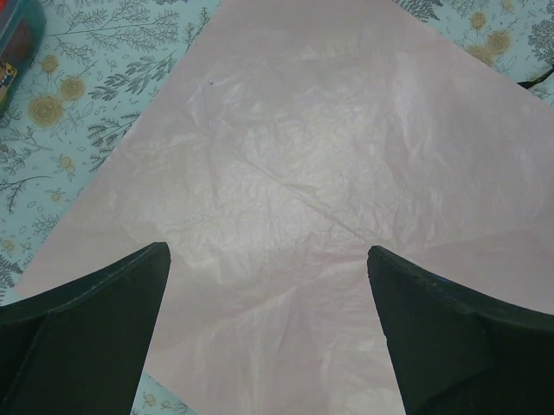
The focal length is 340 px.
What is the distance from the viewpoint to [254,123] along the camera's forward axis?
1.341 feet

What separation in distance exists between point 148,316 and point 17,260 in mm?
362

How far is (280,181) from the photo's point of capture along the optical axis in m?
0.410

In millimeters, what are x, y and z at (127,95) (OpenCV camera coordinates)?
(-169, -137, 401)

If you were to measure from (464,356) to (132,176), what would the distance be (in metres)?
0.383

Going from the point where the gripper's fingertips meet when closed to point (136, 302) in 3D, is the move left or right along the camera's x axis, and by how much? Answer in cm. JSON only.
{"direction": "left", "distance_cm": 4.4}

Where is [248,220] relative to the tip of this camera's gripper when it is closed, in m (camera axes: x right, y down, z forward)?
(-0.024, -0.006, 0.256)

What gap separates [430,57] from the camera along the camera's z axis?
1.396 ft

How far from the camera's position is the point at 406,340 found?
107 millimetres

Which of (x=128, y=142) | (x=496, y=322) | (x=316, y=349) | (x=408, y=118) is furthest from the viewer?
(x=408, y=118)

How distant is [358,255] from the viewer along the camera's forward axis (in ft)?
1.354

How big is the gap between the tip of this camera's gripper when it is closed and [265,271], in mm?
259

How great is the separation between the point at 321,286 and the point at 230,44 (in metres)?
0.313

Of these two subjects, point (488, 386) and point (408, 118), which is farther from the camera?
point (408, 118)

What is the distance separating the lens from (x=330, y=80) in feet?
1.364

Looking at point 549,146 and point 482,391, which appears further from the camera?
point 549,146

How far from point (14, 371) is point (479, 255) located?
0.478 meters

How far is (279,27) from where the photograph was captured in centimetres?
41.3

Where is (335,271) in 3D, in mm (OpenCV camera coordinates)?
(79, 74, 410)

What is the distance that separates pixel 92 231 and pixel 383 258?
1.141 ft

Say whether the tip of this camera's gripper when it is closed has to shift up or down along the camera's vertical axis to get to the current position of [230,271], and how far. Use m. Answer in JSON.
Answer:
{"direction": "down", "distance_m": 0.054}

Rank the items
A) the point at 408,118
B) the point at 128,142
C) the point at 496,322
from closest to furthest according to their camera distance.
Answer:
the point at 496,322, the point at 128,142, the point at 408,118

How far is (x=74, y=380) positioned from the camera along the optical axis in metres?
0.079

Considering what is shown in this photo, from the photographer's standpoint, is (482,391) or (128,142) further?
(128,142)

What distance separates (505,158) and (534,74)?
0.386 feet

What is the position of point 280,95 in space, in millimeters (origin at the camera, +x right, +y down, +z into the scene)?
(12, -140, 411)

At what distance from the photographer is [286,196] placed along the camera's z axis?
410 mm
